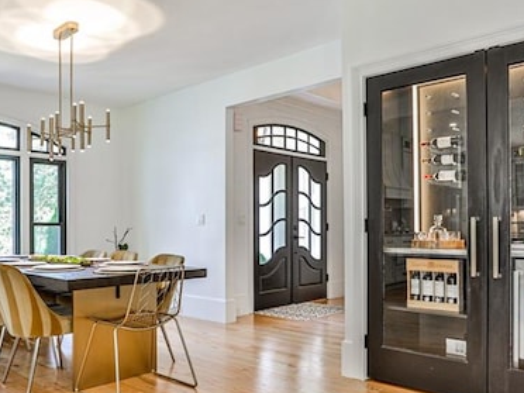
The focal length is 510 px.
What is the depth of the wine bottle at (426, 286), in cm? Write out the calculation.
Edge pixels: (427, 271), (425, 302)
Physical span ≈ 20.4 cm
Apparent span = √((427 - 425)² + (302 - 271)²) = 31 px
Distance = focal length · physical span / apparent span = 510 · 20.4 / 31 = 335.6 cm
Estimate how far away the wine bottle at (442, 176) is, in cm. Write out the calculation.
Edge pixels: (422, 176), (466, 176)
Physical span ≈ 27.5 cm
Apparent span = 466 - 422 = 44 px
Distance = focal length · physical span / apparent span = 510 · 27.5 / 44 = 318.8 cm
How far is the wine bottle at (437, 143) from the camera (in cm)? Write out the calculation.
Edge pixels: (418, 144), (461, 141)
Physical span ≈ 27.4 cm
Apparent span = √((461 - 418)² + (144 - 141)²) = 43 px
Distance = focal length · physical span / apparent span = 510 · 27.4 / 43 = 325.0 cm
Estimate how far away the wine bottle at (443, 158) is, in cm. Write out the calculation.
Edge pixels: (422, 159), (465, 159)
Physical span ≈ 27.6 cm
Apparent span = 465 - 422 = 43 px
Distance = focal length · physical span / apparent span = 510 · 27.6 / 43 = 327.3 cm
